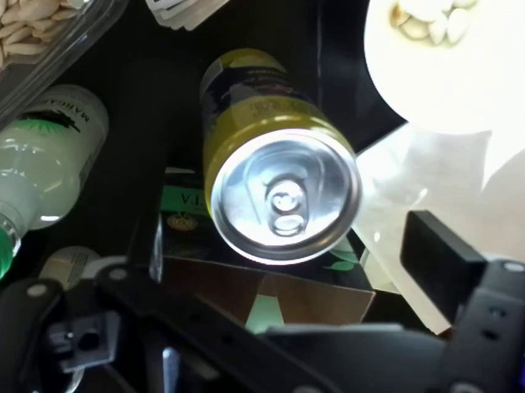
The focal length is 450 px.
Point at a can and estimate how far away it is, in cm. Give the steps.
Position in the image: (283, 182)
Edge pixels: (203, 160), (352, 152)
Apparent size = √((352 - 203)² + (160 - 152)²) = 149 px
True size ≈ 5.4 cm
Distance = focal length · true size / apparent size = 450 · 5.4 / 149 = 16.3 cm
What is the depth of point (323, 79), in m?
0.290
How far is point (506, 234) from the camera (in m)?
0.332
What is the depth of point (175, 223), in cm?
23.6
